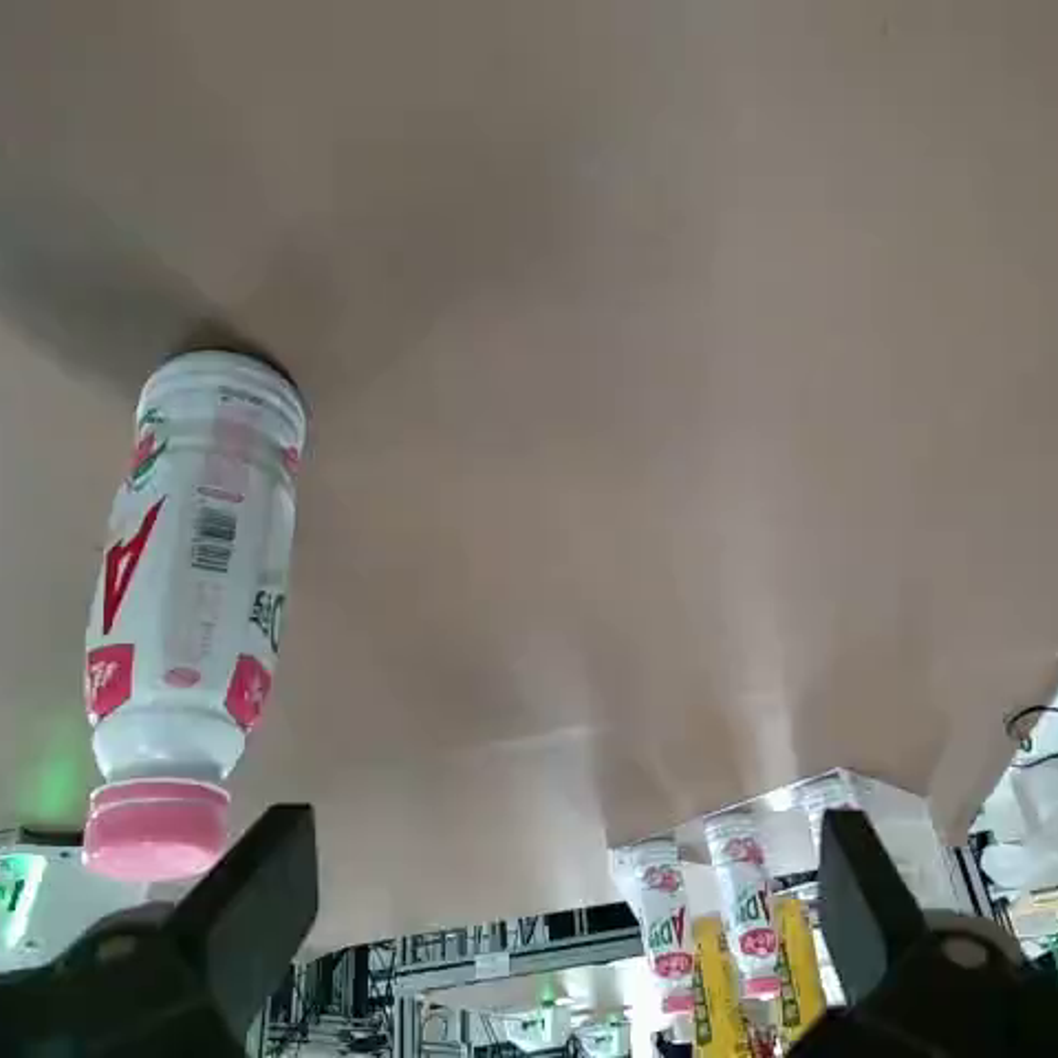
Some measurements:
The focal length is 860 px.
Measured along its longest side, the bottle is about 8.0 inches.
